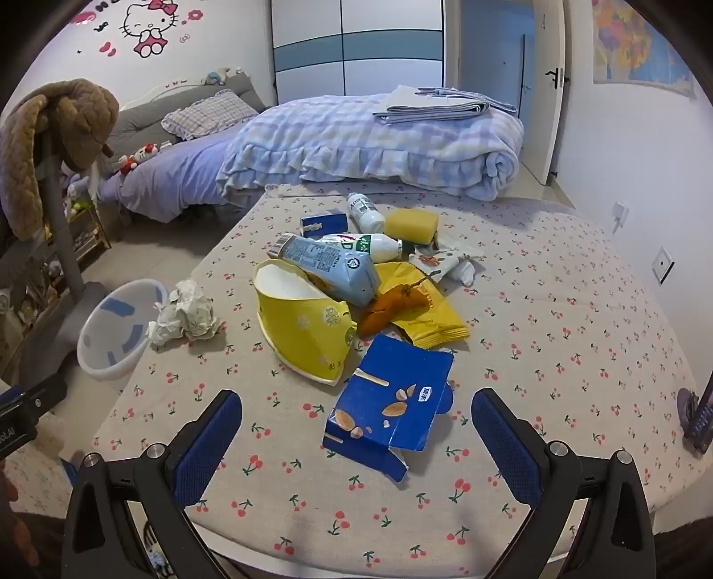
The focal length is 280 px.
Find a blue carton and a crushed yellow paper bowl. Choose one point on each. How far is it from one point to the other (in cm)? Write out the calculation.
Blue carton: at (387, 407), depth ≈ 18.7 cm
Crushed yellow paper bowl: at (310, 330), depth ≈ 20.0 cm
Gap in the image plane ≈ 7.7 cm
Depth gap = 20.0 − 18.7 = 1.3 cm
Total distance = √(gap in the image plane² + depth gap²) = √(7.7² + 1.3²) = 7.8 cm
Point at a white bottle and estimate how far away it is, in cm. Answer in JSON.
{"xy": [362, 209], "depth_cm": 37.2}
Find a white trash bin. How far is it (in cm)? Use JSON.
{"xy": [122, 308], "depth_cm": 34.5}
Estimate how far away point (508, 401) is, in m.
0.20
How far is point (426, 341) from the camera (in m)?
0.24
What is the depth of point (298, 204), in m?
0.47
